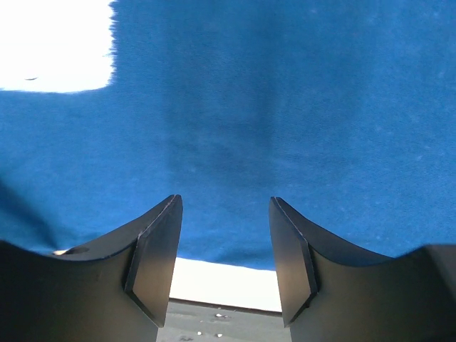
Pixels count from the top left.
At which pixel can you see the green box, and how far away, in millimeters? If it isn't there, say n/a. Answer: n/a
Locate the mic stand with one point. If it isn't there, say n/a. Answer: n/a
